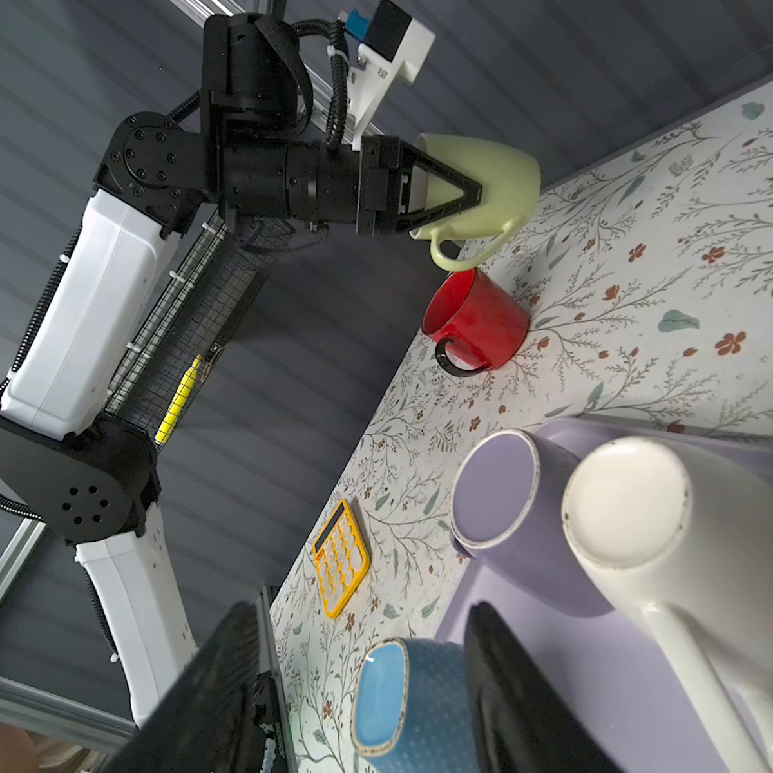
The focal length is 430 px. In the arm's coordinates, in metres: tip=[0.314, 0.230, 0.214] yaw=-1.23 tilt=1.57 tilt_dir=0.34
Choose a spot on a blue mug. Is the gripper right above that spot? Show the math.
Blue mug: at (412, 734)
Going straight down, the gripper lands: below the image
Error right in the image ~ -0.100 m
Error up in the image ~ 0.050 m
Image right, in the arm's axes = (cos(yaw), sin(yaw)) = (cos(-1.23), sin(-1.23)) = (0.334, -0.942)
Image up, in the arm's axes = (-sin(yaw), cos(yaw)) = (0.942, 0.334)
Move = error right * image right + error up * image up = -0.100 * (0.334, -0.942) + 0.050 * (0.942, 0.334) = (0.014, 0.111) m
Goal = tip + move = (0.314, 0.230) + (0.014, 0.111) = (0.328, 0.341) m
Length of the move = sqrt(0.014**2 + 0.111**2) = 0.112 m
Lined up (within 0.02 m)? 0.112 >= 0.02, so no
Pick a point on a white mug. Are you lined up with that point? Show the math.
White mug: at (734, 578)
Going straight down, the gripper lands: below the image
Error right in the image ~ 0.051 m
Error up in the image ~ 0.038 m
Image right, in the arm's axes = (cos(yaw), sin(yaw)) = (cos(-1.23), sin(-1.23)) = (0.334, -0.942)
Image up, in the arm's axes = (-sin(yaw), cos(yaw)) = (0.942, 0.334)
Move = error right * image right + error up * image up = 0.051 * (0.334, -0.942) + 0.038 * (0.942, 0.334) = (0.053, -0.035) m
Goal = tip + move = (0.314, 0.230) + (0.053, -0.035) = (0.367, 0.195) m
Length of the move = sqrt(0.053**2 + (-0.035)**2) = 0.064 m
Lined up (within 0.02 m)? 0.064 >= 0.02, so no
